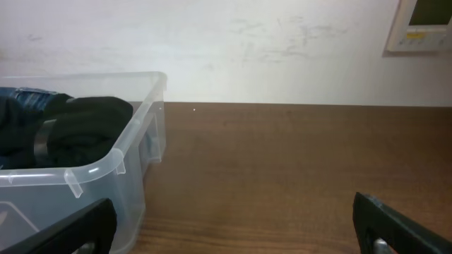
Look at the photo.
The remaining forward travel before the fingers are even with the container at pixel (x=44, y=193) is 3.3 inches.
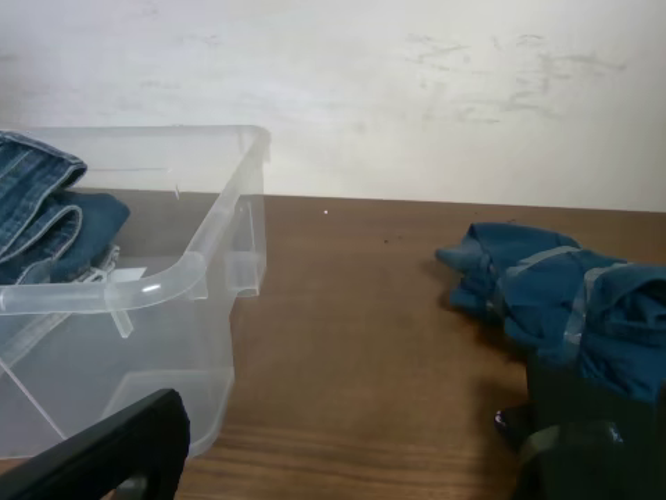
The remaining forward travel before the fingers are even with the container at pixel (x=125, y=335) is 4.2 inches.
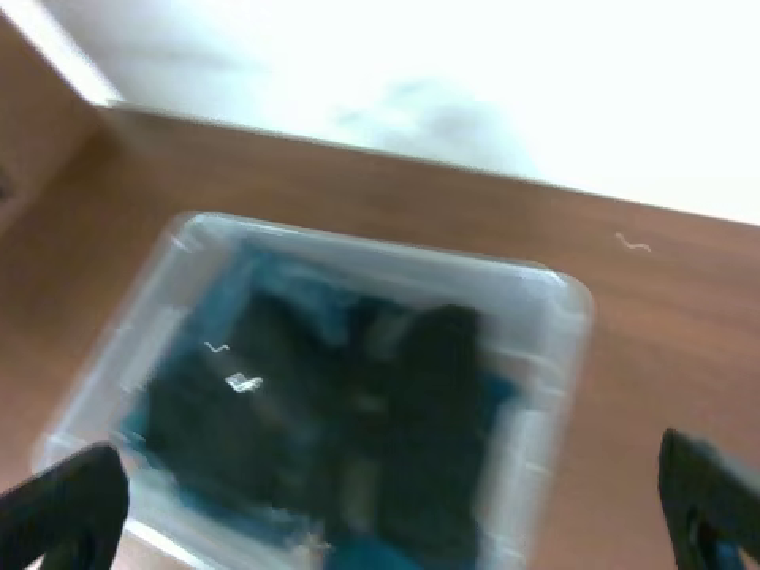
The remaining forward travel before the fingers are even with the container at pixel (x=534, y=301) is 11.1 inches.
